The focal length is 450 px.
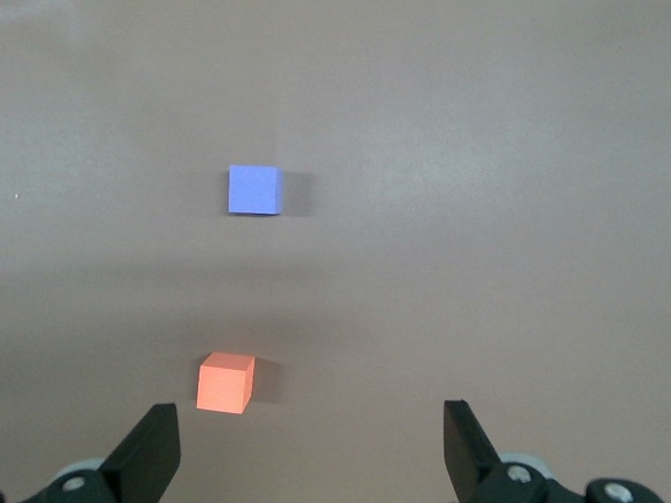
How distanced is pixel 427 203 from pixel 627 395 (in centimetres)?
40.2

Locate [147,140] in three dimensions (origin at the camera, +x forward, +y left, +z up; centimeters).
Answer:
(62.7, 26.1, 15.4)

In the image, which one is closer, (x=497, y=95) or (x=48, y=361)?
(x=497, y=95)

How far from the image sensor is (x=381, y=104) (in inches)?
24.05

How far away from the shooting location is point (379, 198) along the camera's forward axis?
2.052ft

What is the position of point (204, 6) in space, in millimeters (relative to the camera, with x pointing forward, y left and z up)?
(604, 177, 332)

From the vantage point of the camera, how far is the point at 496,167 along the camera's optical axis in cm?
61.5

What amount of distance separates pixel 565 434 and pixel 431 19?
61.7cm

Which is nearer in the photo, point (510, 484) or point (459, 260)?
point (510, 484)

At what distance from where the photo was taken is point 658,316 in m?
0.63

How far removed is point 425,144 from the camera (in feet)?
2.02

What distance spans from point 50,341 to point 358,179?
0.51 meters

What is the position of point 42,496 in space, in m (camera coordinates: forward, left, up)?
(0.104, 0.067, -0.056)

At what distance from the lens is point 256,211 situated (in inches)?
22.57

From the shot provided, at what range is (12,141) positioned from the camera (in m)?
0.63

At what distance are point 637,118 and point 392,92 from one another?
336 mm

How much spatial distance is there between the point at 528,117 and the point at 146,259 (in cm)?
56.7

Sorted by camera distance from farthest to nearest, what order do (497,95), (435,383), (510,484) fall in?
(435,383) → (497,95) → (510,484)

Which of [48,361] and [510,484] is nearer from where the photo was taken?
[510,484]

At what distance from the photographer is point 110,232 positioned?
64.2 centimetres

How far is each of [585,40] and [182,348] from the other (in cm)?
70.3

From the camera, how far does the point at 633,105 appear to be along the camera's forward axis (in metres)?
0.60

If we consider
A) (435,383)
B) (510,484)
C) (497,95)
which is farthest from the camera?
(435,383)
